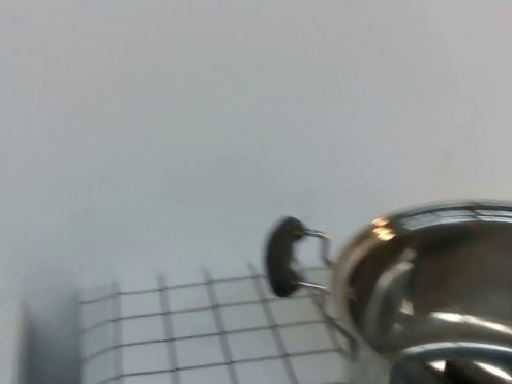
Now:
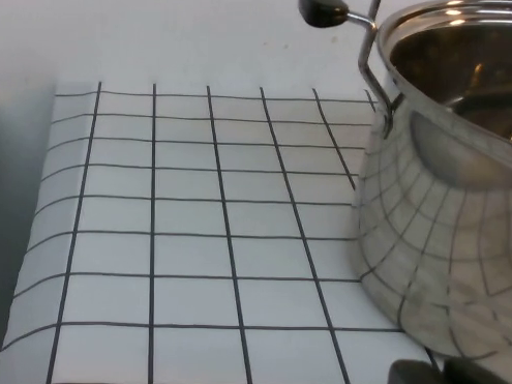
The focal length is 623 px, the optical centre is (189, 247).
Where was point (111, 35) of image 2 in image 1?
[120, 248]
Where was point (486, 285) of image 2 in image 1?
out of view
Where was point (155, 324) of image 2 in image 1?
out of view
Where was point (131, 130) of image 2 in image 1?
[150, 332]
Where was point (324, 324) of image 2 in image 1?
out of view
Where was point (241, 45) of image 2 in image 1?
[230, 237]
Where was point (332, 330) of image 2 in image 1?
out of view
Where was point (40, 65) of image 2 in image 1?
[64, 279]
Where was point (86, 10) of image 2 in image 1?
[97, 233]
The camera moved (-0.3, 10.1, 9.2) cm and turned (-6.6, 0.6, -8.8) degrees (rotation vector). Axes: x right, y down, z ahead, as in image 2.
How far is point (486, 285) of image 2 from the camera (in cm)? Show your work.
Match in image 1: out of view, so can't triangulate
Depth ≈ 30.4 cm
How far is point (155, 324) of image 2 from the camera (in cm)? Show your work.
Match in image 1: out of view, so can't triangulate
Depth ≈ 34.7 cm
